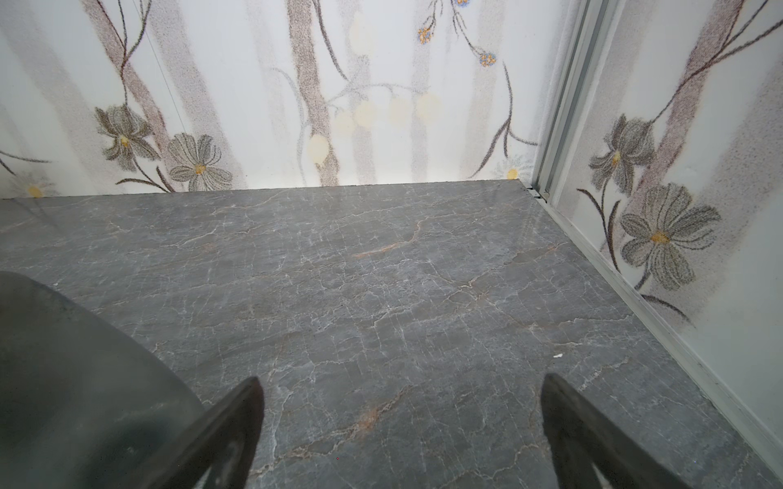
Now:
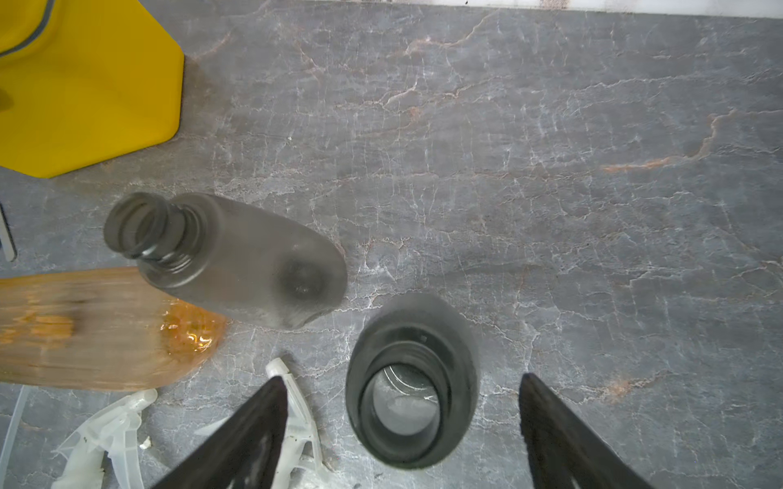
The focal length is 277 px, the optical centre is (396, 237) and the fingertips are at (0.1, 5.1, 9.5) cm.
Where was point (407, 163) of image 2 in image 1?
[187, 281]
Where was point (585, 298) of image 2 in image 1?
[338, 346]
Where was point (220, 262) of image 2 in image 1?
out of view
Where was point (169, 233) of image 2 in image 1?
out of view
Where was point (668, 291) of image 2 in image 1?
[402, 322]
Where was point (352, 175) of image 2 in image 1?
[120, 300]
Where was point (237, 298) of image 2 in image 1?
out of view
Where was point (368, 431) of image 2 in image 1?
out of view
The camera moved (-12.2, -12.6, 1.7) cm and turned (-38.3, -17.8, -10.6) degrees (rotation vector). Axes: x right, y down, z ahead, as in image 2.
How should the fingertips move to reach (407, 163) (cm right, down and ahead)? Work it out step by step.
Same point in image 1: (187, 281)
Lens distortion: small
Corrected for the turn = (187, 281) rotated by (38.3, 17.8, 10.6) degrees = (292, 57)
Shift in x = 292 - 407 = -115 px
Pixels from centre = 292 - 396 = -104 px
Depth = (focal length * move right - pixels from centre * move ahead) / shift = (277 * (-12.2) - (-104) * 1.7) / (-115) = (-3379.4 - (-176.8)) / (-115) = -3202.6 / (-115) = 27.8 cm
Right of the camera: about 1.0 cm
Down from the camera: about -7.0 cm
Offset = (right, down, depth) - fingertips = (1.0, -7.0, 27.8) - (0.1, 5.1, 9.5) = (0.9, -12.1, 18.3) cm
Would the fingertips close on that exact spot? no
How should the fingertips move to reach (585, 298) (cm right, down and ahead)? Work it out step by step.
Same point in image 1: (338, 346)
Lens distortion: small
Corrected for the turn = (338, 346) rotated by (38.3, 17.8, 10.6) degrees = (427, 149)
Shift in x = 427 - 585 = -158 px
Pixels from centre = 427 - 396 = 31 px
Depth = (focal length * move right - pixels from centre * move ahead) / shift = (277 * (-12.2) - 31 * 1.7) / (-158) = (-3379.4 - 52.7) / (-158) = -3432.1 / (-158) = 21.7 cm
Right of the camera: about 14.7 cm
Down from the camera: about 4.5 cm
Offset = (right, down, depth) - fingertips = (14.7, 4.5, 21.7) - (0.1, 5.1, 9.5) = (14.6, -0.6, 12.2) cm
Would the fingertips close on that exact spot? no
